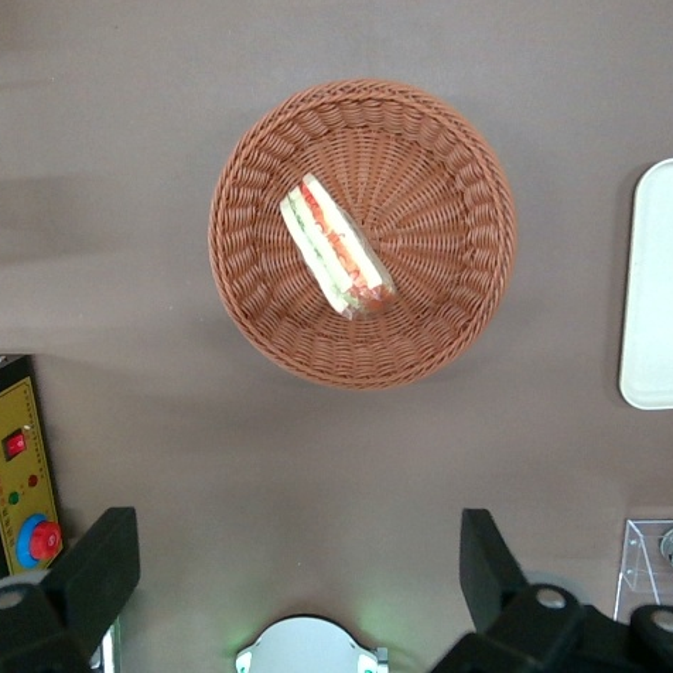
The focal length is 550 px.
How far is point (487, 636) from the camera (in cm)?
8.9
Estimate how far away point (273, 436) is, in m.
0.644
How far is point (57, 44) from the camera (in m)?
0.536
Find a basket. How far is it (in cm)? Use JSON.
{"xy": [407, 167], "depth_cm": 54.3}
